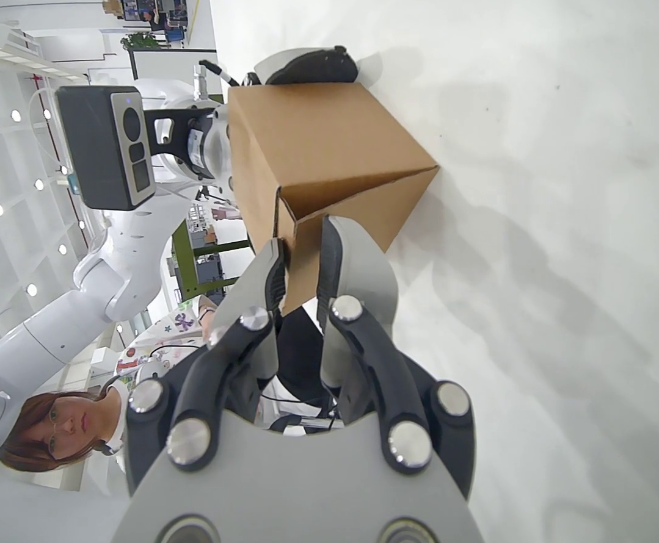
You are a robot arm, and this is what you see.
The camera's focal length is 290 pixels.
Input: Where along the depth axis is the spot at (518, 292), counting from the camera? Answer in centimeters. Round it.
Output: The distance from the camera to the spot at (518, 292) comes out to 12 centimetres.
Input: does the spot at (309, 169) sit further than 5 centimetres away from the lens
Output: yes
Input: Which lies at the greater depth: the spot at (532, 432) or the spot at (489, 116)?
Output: Of the spot at (532, 432) and the spot at (489, 116), the one farther from the camera is the spot at (532, 432).
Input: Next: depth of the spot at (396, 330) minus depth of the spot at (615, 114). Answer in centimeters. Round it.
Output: The camera's distance to the spot at (396, 330) is greater than its distance to the spot at (615, 114) by 14 centimetres.
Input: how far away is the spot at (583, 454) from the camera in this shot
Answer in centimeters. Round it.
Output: The distance from the camera to the spot at (583, 454) comes out to 11 centimetres.
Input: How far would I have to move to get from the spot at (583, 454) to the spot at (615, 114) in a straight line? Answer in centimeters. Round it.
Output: The spot at (583, 454) and the spot at (615, 114) sit about 12 centimetres from each other.
